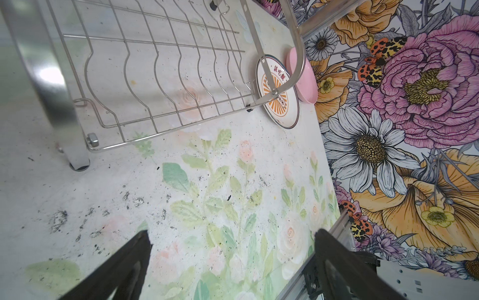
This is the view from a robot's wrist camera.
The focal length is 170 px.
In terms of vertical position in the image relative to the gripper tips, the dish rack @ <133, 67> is further up.
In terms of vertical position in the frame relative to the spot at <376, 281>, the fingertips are further up.
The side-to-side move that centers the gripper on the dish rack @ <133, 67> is 5 in to the left.
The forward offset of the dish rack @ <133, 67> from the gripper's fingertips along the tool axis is 8 in.
